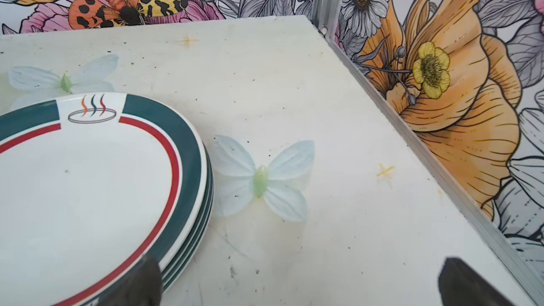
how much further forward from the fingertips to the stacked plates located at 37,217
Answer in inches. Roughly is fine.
3 in
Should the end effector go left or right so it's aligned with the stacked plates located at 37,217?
left
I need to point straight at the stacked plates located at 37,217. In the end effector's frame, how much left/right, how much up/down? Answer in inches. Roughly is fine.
left by 7 in; down by 2 in
